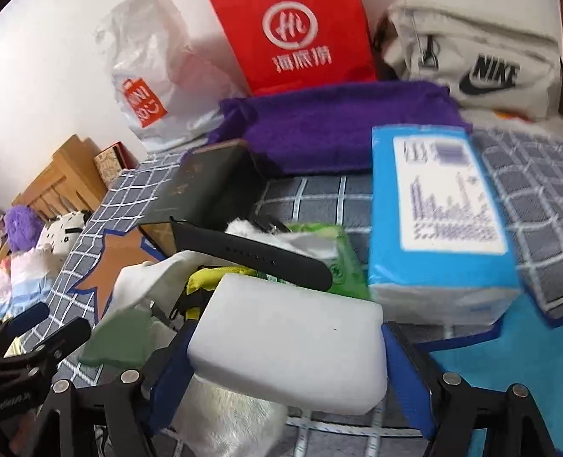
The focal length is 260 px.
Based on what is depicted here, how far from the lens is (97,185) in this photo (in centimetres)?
80.6

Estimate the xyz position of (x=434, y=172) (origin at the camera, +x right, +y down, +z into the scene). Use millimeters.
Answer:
(104, -40, 156)

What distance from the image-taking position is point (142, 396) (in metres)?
0.058

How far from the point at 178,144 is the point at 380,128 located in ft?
1.352

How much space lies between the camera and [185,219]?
7.75 inches

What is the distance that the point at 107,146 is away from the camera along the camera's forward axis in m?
0.766

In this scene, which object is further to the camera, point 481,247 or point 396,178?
point 396,178

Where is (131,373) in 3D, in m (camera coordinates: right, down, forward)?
(-0.049, 0.045, 0.065)

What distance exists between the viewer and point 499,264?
10.2 centimetres

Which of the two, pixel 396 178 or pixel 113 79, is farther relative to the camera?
pixel 113 79

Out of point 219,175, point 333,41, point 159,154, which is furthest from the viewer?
point 159,154

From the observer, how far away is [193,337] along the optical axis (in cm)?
9.3

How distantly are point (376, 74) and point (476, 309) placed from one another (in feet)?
1.295

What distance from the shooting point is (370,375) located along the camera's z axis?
0.083 metres

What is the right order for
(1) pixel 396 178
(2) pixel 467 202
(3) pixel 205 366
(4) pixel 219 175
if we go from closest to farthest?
(3) pixel 205 366, (2) pixel 467 202, (1) pixel 396 178, (4) pixel 219 175

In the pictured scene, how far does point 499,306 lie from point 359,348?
0.095 m

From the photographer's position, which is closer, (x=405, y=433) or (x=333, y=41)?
(x=405, y=433)

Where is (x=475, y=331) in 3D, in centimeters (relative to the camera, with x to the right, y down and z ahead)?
(12.7, 6.4, 12.8)

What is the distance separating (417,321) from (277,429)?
0.107 m

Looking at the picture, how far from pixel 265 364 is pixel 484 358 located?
0.457 ft

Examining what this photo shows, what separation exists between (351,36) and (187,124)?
0.322 m

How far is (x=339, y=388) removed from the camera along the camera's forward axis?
0.080 m

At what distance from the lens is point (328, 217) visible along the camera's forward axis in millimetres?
238
